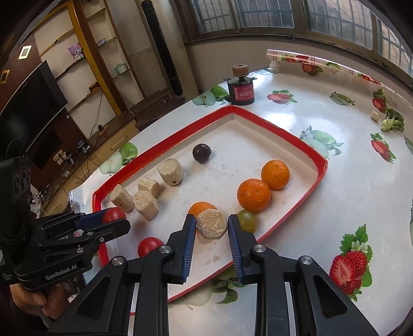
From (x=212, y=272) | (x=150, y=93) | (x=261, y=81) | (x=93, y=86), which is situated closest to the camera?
(x=212, y=272)

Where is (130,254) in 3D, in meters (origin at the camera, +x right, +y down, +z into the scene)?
(-0.104, 0.100, 0.171)

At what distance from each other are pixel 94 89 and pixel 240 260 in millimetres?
2105

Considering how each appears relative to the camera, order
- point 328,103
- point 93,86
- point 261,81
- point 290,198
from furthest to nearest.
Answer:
1. point 93,86
2. point 261,81
3. point 328,103
4. point 290,198

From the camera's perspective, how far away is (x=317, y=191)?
0.557ft

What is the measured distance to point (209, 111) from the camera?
0.332 m

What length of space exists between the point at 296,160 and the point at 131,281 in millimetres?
230

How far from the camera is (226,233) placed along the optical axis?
166 millimetres

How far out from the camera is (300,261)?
0.207 feet

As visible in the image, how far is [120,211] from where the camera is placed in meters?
0.162

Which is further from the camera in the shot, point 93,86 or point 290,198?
point 93,86

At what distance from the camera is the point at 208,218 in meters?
0.115

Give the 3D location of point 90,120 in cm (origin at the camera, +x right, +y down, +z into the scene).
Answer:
(-147.6, -71.0, 143.9)

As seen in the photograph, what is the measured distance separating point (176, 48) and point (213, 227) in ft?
6.437

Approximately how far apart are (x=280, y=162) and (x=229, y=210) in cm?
8.1

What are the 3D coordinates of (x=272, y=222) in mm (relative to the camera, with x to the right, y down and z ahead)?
(69, 49, 163)

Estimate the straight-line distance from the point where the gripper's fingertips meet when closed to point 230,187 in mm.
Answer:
81

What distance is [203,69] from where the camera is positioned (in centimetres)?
166.1

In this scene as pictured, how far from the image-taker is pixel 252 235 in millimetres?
94

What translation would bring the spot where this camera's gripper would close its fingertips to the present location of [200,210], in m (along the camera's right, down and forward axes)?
(-0.012, -0.005, 0.027)

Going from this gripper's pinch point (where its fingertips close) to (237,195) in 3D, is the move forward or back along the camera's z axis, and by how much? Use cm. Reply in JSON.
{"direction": "forward", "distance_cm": 4.1}

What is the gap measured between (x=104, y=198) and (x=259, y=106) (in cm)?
36.0

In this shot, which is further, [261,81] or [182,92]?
[182,92]

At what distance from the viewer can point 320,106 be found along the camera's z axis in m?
0.276

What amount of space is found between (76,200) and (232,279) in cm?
31.7

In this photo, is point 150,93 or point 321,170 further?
point 150,93

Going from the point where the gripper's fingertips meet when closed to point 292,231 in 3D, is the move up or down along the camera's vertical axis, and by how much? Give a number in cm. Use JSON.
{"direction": "down", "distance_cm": 2.2}
